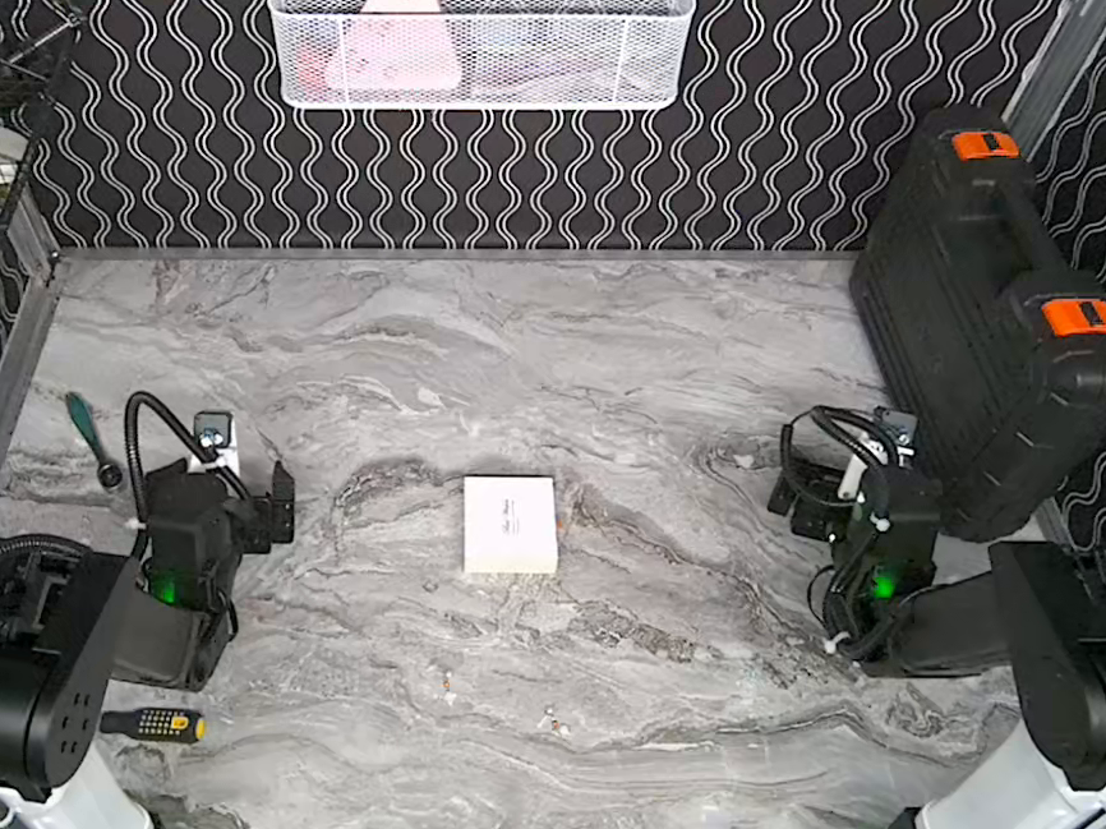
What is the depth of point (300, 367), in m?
1.116
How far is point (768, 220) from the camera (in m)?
1.228
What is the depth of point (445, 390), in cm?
110.4
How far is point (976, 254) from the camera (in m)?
0.923
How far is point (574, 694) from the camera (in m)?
0.880
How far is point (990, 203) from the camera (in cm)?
91.3
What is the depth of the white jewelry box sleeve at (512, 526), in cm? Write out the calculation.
Real size ≈ 9.8 cm
Edge pixels: (512, 478), (512, 575)
Apparent size = 575 - 478 = 97 px
Focal length ≈ 950 px
Depth = focal length × real size / apparent size = 950 × 9.8 / 97 = 96.0 cm
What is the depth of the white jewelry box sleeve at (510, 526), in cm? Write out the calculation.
Real size ≈ 9.3 cm
Edge pixels: (464, 526), (557, 526)
Apparent size = 557 - 464 = 93 px
Depth = focal length × real size / apparent size = 950 × 9.3 / 93 = 95.0 cm
